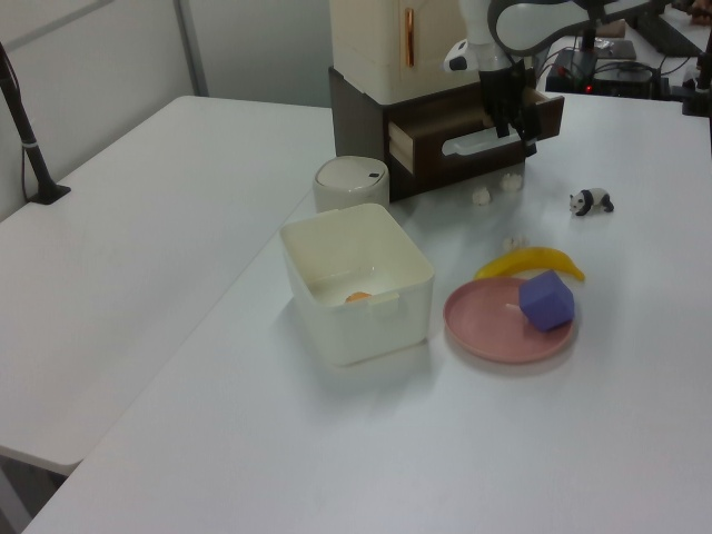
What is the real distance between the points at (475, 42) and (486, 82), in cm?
7.4
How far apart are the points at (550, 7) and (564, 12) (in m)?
0.020
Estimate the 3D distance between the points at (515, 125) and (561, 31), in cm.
23.8
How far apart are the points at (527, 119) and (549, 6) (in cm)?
23.4
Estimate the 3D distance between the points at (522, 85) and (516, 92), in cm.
1.5
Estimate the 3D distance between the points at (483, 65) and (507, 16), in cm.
16.3
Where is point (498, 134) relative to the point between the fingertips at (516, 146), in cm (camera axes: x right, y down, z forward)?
-2.6, -2.7, 2.6
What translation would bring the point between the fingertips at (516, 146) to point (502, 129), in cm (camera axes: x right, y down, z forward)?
-2.1, -3.5, 2.4
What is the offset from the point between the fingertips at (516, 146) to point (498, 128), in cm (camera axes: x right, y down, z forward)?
-2.8, -3.6, 2.0
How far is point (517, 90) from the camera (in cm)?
111.5
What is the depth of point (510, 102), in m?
1.132
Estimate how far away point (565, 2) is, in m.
0.894
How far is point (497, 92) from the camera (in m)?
1.118
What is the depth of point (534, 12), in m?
0.911
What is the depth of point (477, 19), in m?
1.039
